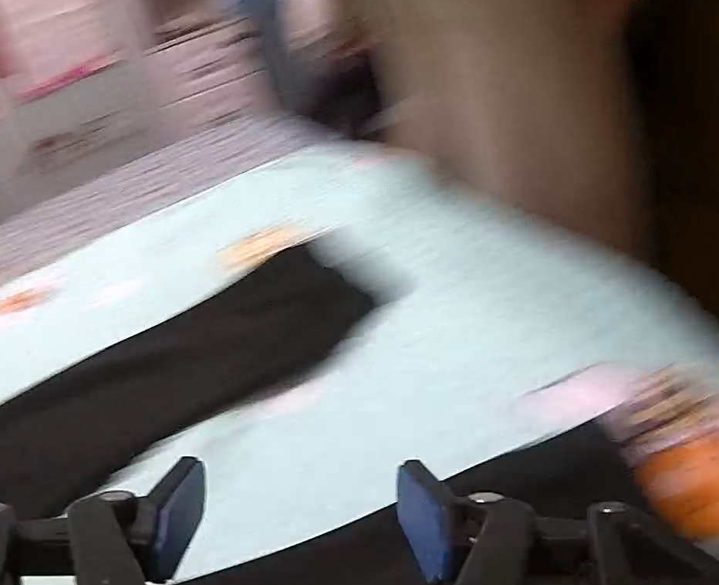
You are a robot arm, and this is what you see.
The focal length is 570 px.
### Tell me the distance between the camera and the pale mint quilted bed cover at (458, 308).
38.0 cm.

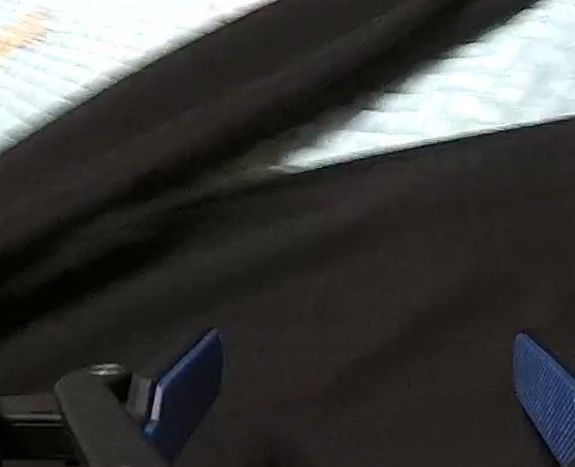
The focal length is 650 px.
### Tell me the distance between the camera and point (294, 120).
30.1 cm.

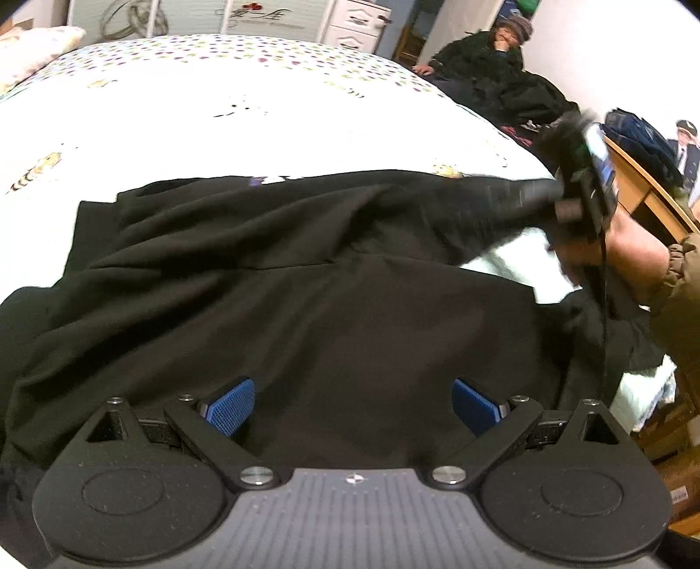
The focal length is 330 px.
### Tell me the distance between the camera and the seated person at (495, 57).
148.5 cm.

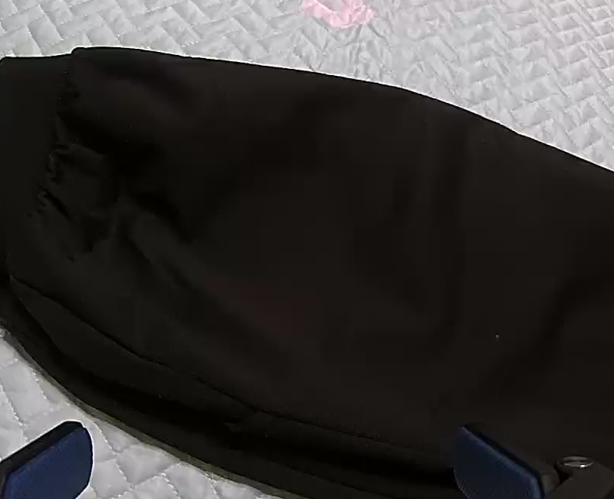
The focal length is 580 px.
### Tell me the distance between the camera and point (339, 149).
29.1 cm.

